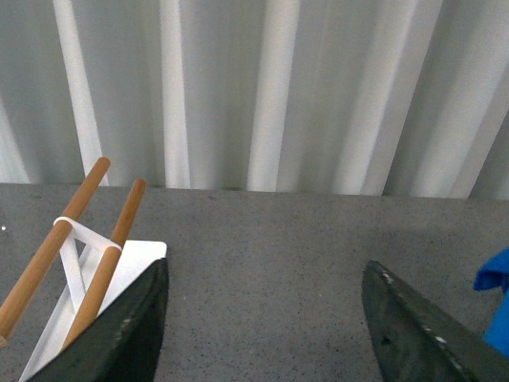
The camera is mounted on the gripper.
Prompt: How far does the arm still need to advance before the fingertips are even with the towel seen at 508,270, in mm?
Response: 200 mm

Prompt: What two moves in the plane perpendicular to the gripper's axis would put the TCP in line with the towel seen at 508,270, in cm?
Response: 26 cm right; 18 cm down

